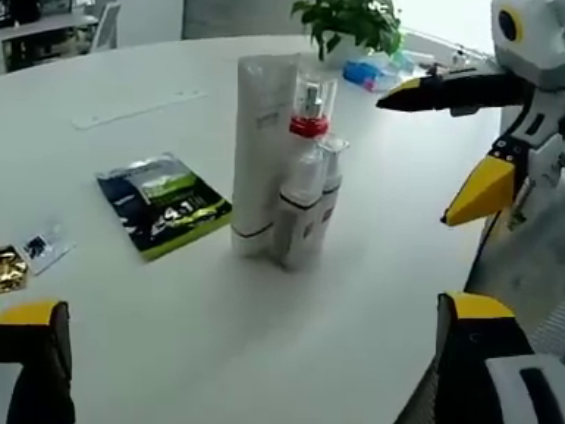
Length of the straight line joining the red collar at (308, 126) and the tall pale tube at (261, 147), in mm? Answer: approximately 54 mm
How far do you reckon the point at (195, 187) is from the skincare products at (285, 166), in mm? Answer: approximately 168 mm
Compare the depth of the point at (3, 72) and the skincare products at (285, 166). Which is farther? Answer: the point at (3, 72)
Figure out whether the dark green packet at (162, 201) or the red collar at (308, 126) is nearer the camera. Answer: the red collar
